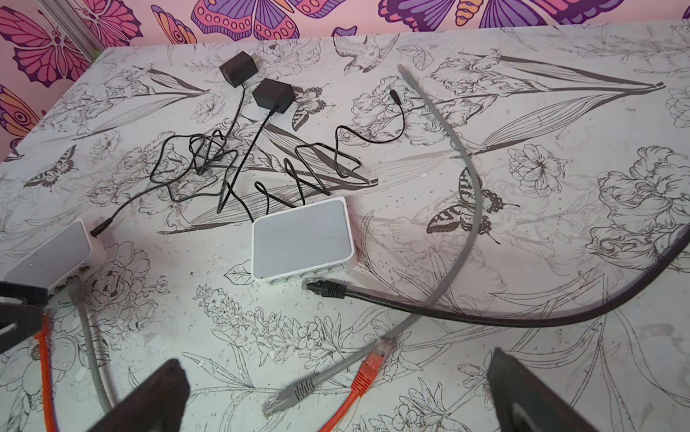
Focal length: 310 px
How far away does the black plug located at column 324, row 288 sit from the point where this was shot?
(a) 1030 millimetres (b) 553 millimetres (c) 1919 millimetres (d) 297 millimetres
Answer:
d
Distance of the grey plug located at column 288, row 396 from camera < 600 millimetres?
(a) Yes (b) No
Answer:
a
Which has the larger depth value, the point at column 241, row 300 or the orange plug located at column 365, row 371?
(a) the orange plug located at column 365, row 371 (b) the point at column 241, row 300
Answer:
b
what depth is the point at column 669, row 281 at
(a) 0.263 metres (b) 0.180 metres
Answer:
a
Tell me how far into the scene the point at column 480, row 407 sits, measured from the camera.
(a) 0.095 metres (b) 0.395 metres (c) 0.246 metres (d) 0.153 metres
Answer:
c
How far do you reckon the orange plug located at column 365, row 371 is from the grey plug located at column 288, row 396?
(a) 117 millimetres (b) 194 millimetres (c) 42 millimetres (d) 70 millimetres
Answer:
d
